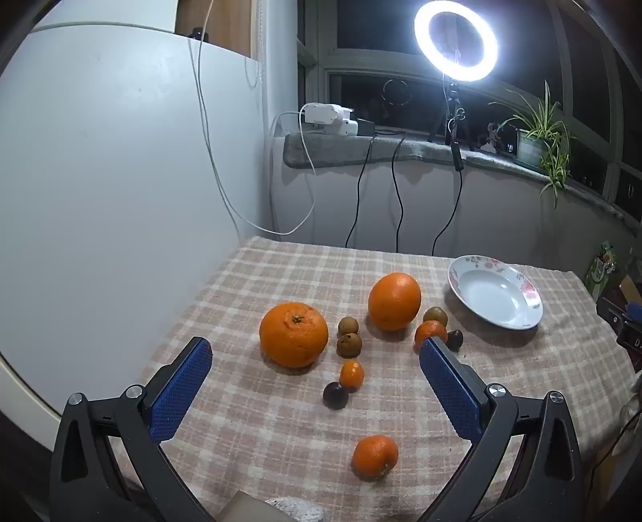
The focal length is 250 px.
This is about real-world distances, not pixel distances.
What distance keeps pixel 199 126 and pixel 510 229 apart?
767 mm

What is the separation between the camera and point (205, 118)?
0.30 metres

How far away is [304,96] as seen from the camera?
1.01m

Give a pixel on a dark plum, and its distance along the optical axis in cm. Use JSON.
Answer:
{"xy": [335, 394], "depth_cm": 20.5}

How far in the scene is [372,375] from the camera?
23.9cm

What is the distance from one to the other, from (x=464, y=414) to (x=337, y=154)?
55.9 cm

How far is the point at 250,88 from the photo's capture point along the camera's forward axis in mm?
412

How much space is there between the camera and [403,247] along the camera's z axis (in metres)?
0.64

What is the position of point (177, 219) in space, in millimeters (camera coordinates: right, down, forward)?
(-186, -64, 290)

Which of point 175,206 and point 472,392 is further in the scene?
point 175,206

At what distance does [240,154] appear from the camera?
0.43 metres

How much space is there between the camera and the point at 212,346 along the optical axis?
267 mm

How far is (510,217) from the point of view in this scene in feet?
1.69

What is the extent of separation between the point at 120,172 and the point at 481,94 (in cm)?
149.0

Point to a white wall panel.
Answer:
(100,161)

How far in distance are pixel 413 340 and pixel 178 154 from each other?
384 millimetres

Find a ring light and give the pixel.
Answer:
(456, 40)

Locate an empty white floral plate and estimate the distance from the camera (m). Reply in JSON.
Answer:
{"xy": [522, 317], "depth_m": 0.265}

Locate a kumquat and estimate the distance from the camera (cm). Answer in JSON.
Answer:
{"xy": [352, 374], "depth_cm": 22.2}

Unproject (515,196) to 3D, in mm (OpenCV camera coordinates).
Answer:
(527, -188, 479)

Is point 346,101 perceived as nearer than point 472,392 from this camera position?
No

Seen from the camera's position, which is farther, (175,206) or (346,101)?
(346,101)

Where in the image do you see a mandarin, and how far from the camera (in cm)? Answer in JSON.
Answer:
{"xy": [375, 457], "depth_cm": 14.0}
